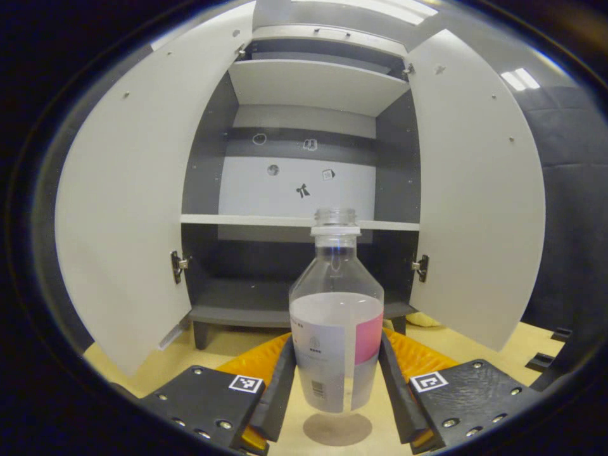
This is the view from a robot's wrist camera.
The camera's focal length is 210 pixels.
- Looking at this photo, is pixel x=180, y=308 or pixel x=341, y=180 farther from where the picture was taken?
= pixel x=341, y=180
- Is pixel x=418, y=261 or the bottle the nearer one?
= bottle
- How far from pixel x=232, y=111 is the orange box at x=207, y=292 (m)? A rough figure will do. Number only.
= can't see any orange box
